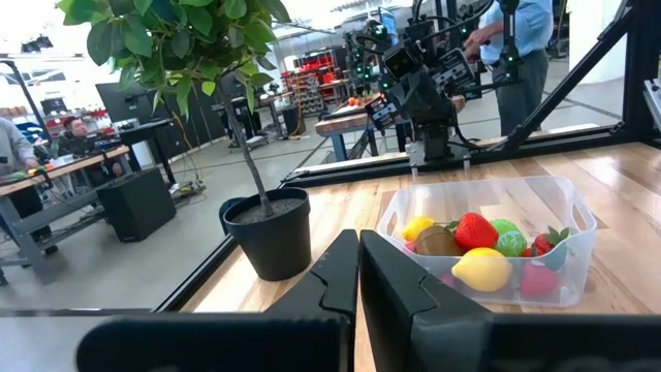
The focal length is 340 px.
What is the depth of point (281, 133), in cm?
497.9
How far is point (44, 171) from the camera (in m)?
2.632
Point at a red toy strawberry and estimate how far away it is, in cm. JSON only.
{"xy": [540, 279], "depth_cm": 29.2}
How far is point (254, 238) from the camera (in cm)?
41.4
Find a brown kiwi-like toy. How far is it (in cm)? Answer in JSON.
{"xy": [435, 242], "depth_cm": 36.3}
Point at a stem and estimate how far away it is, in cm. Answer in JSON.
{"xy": [240, 135], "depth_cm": 42.7}
